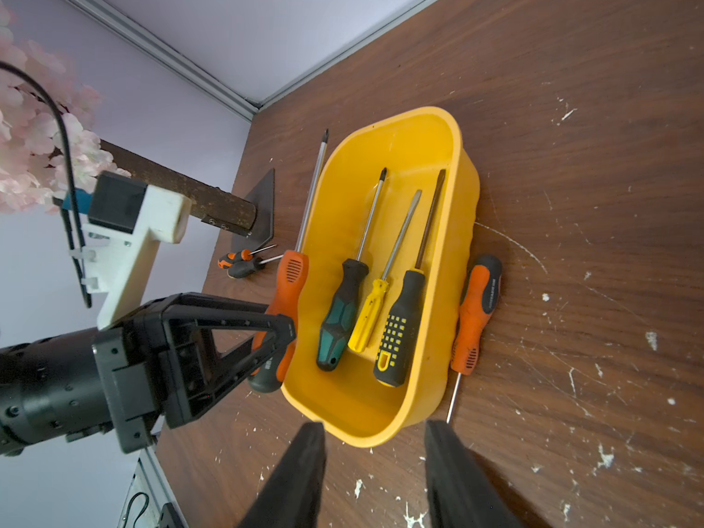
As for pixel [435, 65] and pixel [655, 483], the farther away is pixel [435, 65].
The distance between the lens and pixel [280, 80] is 65 centimetres.
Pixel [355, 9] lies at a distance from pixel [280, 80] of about 25 centimetres.
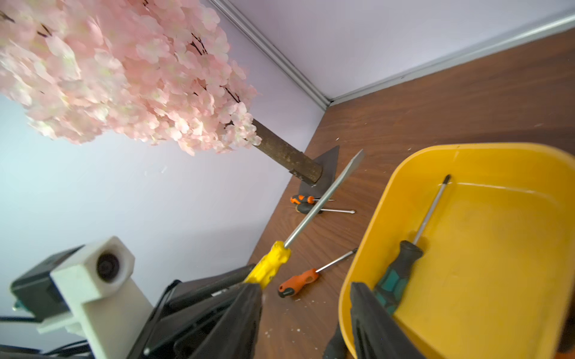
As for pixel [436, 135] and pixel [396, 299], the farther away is pixel [436, 135].
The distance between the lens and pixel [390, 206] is 28 centimetres.
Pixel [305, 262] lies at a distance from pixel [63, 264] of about 39 centimetres.
